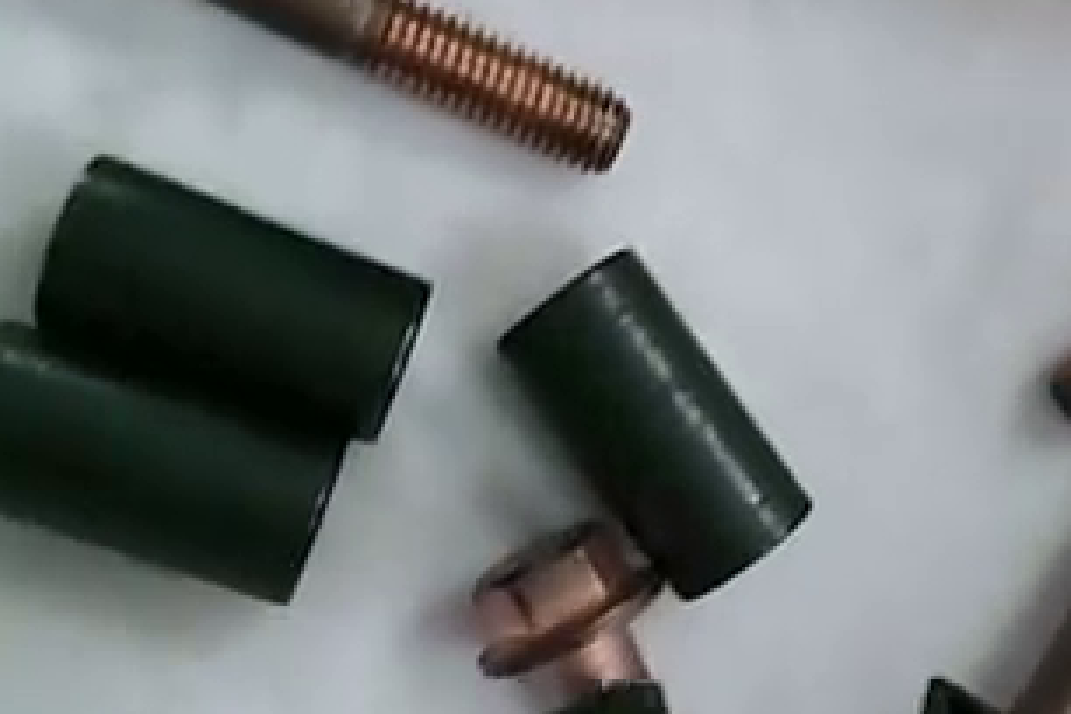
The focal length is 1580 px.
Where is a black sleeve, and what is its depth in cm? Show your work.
Position in the image: (652, 418)
Edges: (557, 290), (750, 561)
Span in pixels = sqrt((750 - 557)**2 + (561 - 290)**2) = 333 px
Physical span ~ 3.4 cm
Distance from the camera = focal length * physical span / span in pixels = 1580 * 3.4 / 333 = 16.1 cm
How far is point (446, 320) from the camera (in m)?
0.173
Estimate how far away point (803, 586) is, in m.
0.181
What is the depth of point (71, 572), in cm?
16.2
